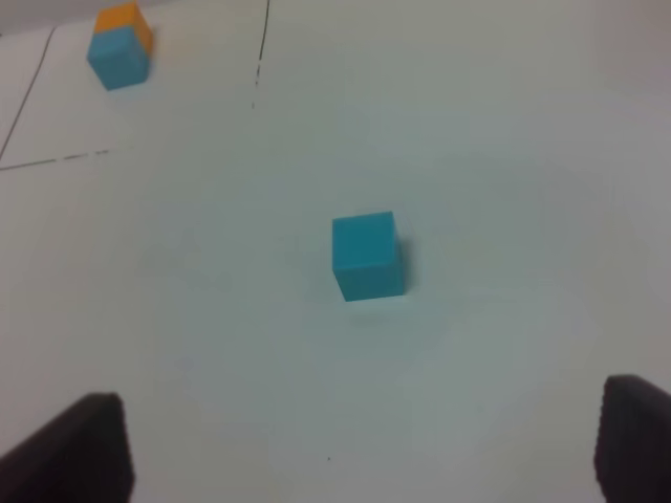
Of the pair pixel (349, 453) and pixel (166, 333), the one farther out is pixel (166, 333).
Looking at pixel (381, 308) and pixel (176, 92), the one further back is pixel (176, 92).
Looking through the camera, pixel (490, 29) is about 57.1 centimetres away.
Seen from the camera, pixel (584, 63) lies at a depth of 51.9 centimetres.
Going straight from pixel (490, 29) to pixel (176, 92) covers 29.3 centimetres.
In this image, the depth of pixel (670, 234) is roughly 40.5 centimetres.
